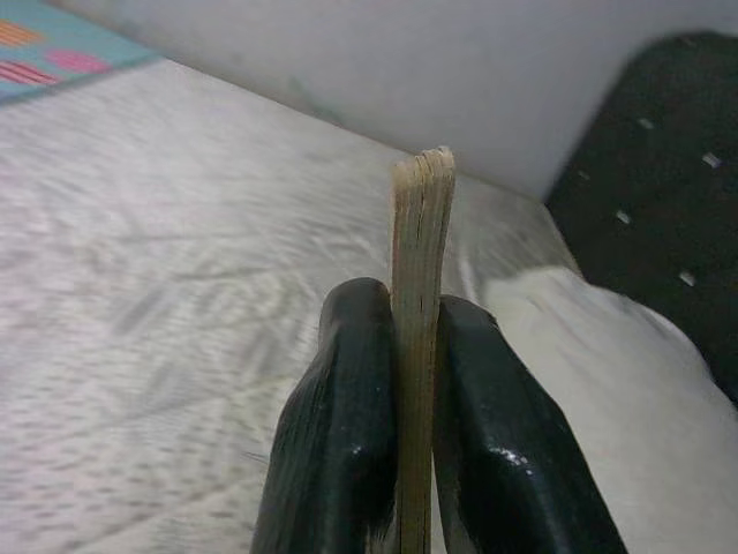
Q1. Is pixel 468,396 more in the foreground than pixel 671,356? Return a boolean.
A1. True

Q2. If I drew a straight line from pixel 178,146 to pixel 49,334, how long would it be? Use mm. Tell me briefly.
A2. Between pixel 178,146 and pixel 49,334, the distance is 545 mm.

Q3. What distance separates pixel 178,146 from the camera? Use mm. Tell me briefly.
A3. Pixel 178,146 lies at roughly 938 mm from the camera.

